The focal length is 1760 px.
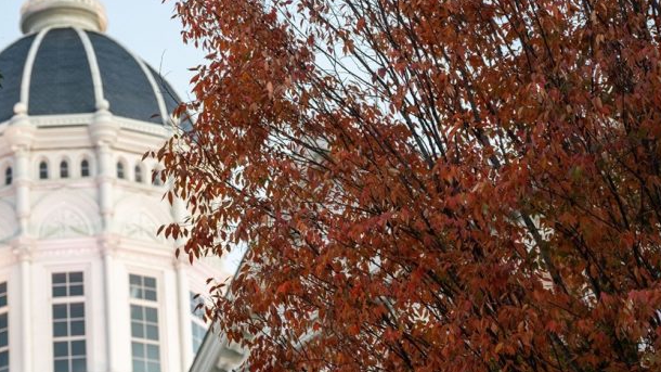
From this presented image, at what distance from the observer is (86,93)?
63.9m

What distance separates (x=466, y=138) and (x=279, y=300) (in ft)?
6.87

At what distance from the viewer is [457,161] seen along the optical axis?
562 inches

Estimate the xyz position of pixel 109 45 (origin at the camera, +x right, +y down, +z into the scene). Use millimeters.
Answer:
(-8333, -5324, 66409)

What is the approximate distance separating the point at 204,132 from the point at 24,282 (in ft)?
149

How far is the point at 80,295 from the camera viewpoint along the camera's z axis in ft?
199

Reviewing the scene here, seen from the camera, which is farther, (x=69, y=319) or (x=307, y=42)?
(x=69, y=319)

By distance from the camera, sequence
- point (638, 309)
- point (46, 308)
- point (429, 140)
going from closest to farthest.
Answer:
1. point (638, 309)
2. point (429, 140)
3. point (46, 308)

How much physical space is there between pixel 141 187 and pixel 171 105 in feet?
16.3

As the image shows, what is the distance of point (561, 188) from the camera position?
13.4 m

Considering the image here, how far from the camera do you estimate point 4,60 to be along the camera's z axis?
215 feet

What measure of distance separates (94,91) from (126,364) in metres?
10.6

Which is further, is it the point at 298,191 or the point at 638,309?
the point at 298,191

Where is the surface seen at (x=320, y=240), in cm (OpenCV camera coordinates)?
(-9, 45, 1460)

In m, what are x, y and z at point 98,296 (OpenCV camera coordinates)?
(-7.95, 3.78, 60.23)

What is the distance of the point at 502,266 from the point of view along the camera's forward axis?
13.4m

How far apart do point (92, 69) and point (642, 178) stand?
51993mm

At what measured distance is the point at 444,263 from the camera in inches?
547

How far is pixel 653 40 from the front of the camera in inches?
555

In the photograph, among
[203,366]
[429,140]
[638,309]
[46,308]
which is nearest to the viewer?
[638,309]

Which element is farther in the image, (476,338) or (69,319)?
(69,319)

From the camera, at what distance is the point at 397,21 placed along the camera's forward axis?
15.5 metres

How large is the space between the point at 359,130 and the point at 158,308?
4685 centimetres
